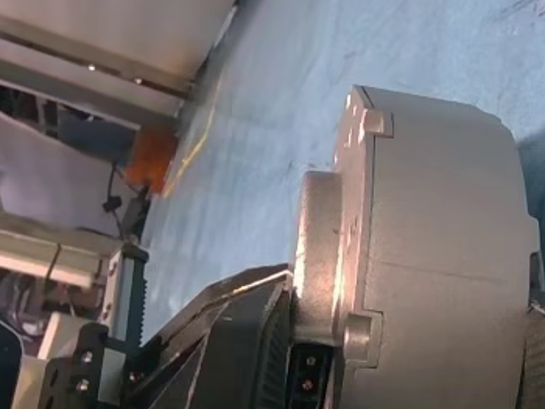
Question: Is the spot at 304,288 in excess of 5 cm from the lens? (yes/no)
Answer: Yes.

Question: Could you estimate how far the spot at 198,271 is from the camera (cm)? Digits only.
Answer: 58.4

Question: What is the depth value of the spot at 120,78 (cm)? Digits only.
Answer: 113.3

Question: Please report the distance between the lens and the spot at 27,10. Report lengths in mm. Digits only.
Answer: 1016

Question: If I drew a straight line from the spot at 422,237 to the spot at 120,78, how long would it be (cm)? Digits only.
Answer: 110.5

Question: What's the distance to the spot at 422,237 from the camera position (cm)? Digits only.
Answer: 9.2

